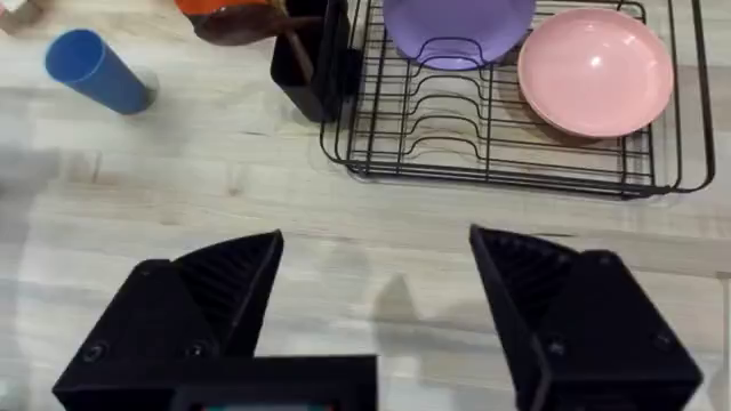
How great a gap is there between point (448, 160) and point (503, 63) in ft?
0.51

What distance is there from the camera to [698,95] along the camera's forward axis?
53.3 cm

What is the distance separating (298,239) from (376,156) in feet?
0.48

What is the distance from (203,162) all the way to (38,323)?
287mm

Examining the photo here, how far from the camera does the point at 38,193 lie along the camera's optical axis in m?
0.57

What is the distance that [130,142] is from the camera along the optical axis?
58.2 centimetres

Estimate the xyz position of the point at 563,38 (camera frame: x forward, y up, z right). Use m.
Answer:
(0.529, 0.205, 0.245)

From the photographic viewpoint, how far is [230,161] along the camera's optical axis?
0.56 meters

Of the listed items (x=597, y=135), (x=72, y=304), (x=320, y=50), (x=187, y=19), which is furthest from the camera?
(x=187, y=19)

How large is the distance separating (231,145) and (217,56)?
14.4 cm

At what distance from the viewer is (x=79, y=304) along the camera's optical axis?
52.9cm

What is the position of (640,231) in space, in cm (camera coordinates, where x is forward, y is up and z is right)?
(49.5, -3.8, 32.0)

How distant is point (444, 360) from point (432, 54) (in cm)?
38.5

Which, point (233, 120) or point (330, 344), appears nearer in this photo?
point (330, 344)

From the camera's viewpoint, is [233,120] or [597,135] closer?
[597,135]

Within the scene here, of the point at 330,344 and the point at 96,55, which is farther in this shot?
the point at 96,55

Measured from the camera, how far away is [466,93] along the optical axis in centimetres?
55.7

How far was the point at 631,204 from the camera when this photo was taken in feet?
1.65

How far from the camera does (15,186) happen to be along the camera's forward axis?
1.899 feet

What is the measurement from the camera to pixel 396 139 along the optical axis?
54.9 cm

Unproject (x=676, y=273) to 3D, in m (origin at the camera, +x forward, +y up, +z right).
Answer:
(0.479, -0.085, 0.352)

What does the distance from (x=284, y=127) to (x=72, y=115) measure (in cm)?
31.6

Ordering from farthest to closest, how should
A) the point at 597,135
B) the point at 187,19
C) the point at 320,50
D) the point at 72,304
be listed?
the point at 187,19, the point at 72,304, the point at 597,135, the point at 320,50
